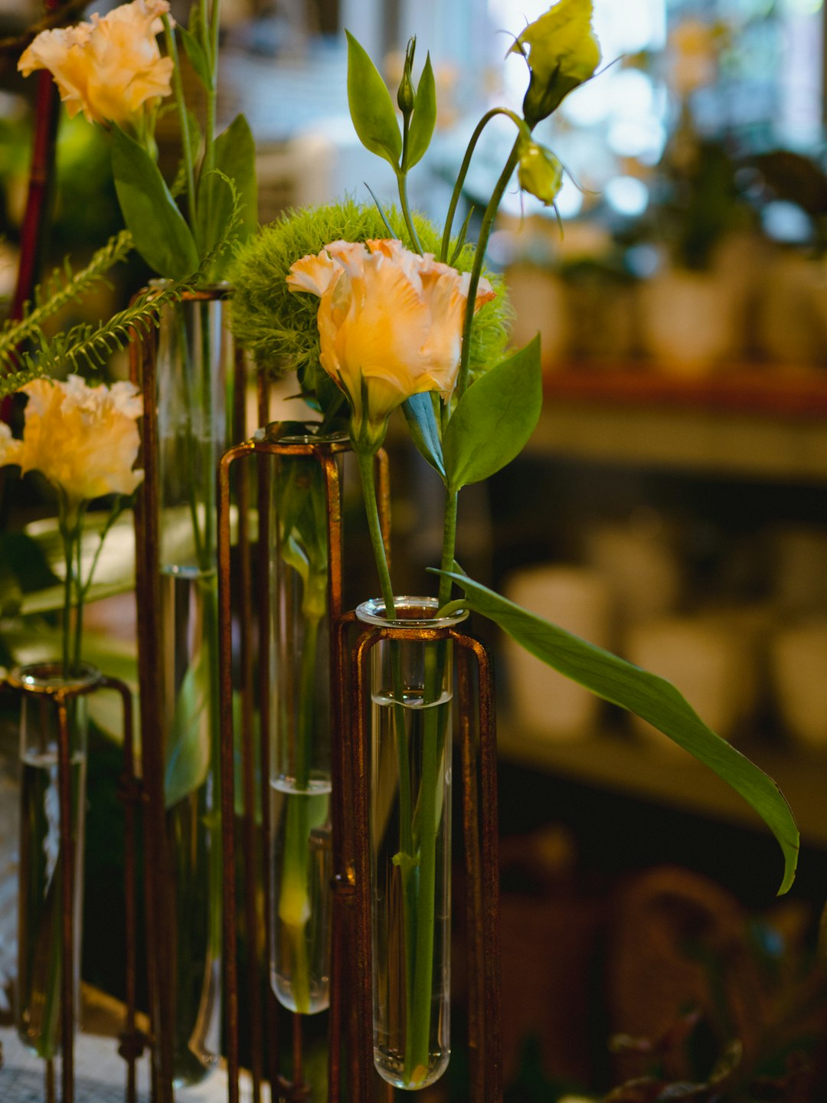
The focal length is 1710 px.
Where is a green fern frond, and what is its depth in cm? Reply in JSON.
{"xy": [97, 336], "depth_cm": 52.3}
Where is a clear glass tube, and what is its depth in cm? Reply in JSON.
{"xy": [190, 661], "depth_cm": 60.5}
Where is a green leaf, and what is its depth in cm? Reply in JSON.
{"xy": [644, 704], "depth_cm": 47.7}
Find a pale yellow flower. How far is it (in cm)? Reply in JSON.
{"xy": [386, 325], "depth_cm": 46.4}
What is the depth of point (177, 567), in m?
0.600
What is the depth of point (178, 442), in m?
0.593
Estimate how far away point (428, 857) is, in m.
0.508
